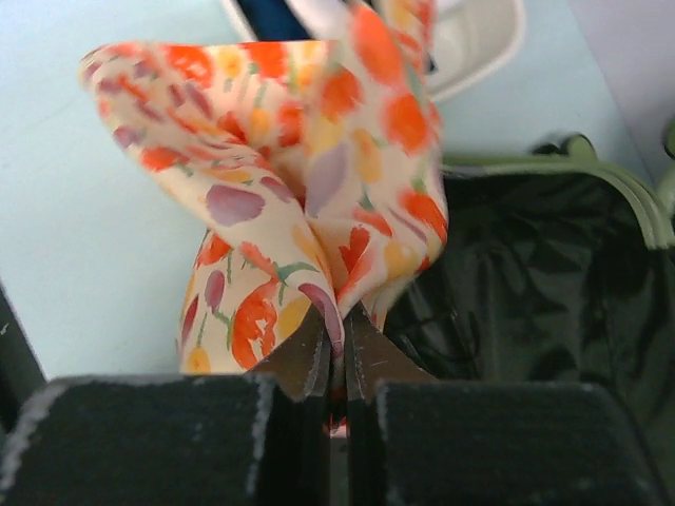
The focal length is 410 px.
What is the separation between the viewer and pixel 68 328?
36.5 cm

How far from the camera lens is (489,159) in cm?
34.8

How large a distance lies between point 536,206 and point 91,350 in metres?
0.456

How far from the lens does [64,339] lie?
1.192ft

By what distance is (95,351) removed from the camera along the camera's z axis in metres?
0.368

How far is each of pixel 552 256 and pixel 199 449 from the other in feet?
1.623

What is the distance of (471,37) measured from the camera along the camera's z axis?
0.453 meters

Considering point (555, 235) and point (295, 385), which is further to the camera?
point (555, 235)

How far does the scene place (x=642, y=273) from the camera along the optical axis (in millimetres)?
395

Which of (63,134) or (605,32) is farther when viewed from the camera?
(605,32)

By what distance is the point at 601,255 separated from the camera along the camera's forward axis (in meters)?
0.433

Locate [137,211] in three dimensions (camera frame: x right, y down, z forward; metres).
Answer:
(-0.193, -0.042, 0.386)

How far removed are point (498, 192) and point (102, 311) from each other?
15.74 inches

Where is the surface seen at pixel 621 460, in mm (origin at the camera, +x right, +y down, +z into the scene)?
(21, 15, 31)

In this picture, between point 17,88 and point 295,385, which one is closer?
point 295,385

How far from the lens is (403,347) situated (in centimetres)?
40.6

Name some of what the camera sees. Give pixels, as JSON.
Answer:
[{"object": "cloth", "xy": [296, 179]}]
